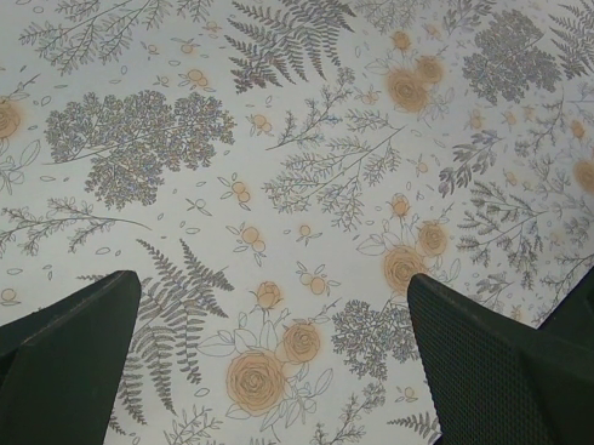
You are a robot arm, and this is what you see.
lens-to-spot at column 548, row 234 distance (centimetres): 45.1
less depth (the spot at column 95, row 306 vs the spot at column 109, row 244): spot at column 95, row 306
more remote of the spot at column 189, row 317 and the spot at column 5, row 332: spot at column 189, row 317
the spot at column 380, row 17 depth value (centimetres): 45.8
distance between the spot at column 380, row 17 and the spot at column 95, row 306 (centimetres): 42.7
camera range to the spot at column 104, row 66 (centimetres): 33.6
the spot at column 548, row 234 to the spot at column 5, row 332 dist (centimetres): 46.3
